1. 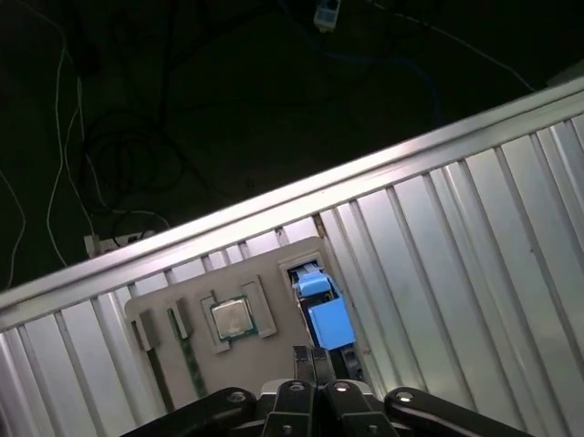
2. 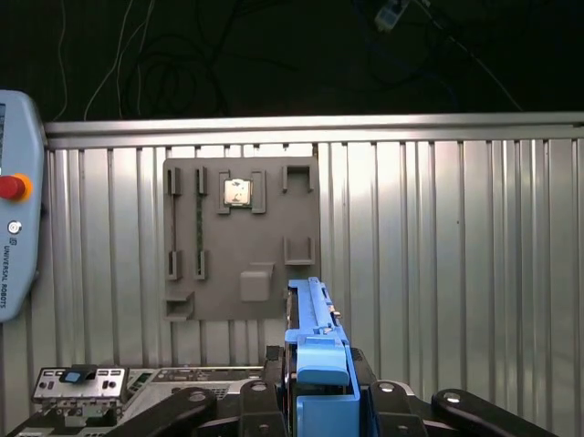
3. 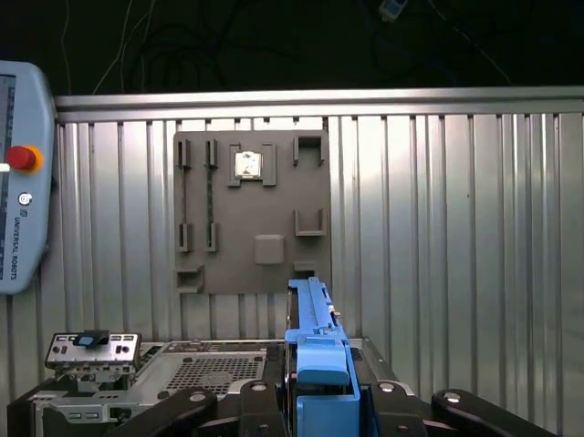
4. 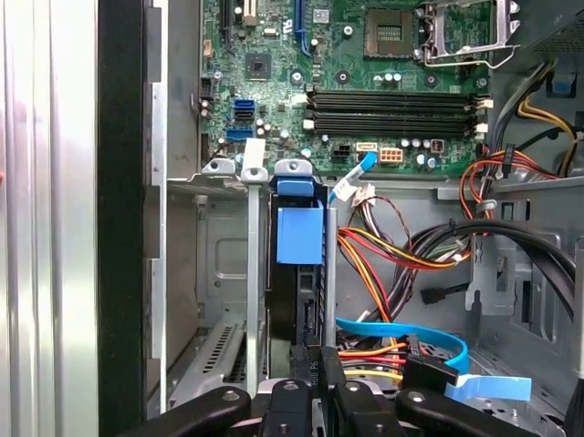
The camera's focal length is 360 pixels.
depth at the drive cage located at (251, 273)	17.1 centimetres.
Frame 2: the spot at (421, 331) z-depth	49.5 centimetres.
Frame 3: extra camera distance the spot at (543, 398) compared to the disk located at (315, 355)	37.1 centimetres.
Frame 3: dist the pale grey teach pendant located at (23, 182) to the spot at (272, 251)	34.7 centimetres.
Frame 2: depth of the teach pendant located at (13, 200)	45.1 centimetres.
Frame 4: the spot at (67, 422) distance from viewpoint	33.1 centimetres.
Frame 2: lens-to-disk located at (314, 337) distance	13.4 centimetres.
